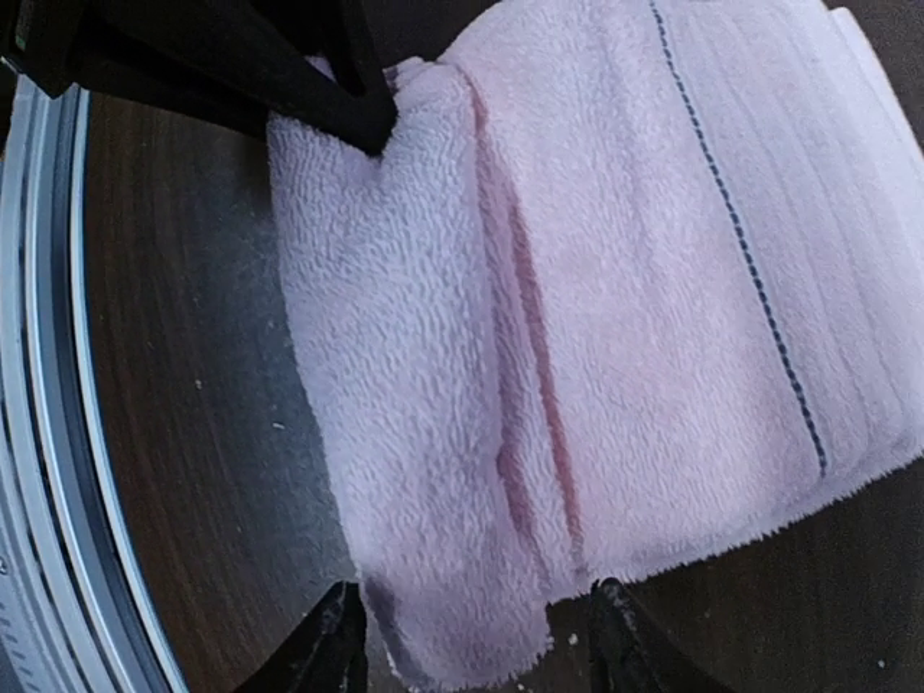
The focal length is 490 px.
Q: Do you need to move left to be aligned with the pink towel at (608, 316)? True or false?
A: False.
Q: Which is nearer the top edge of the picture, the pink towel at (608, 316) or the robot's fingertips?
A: The pink towel at (608, 316).
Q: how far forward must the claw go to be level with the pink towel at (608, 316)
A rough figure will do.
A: 5cm.
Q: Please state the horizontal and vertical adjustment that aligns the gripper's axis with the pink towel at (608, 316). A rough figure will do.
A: Right 3cm; up 5cm.
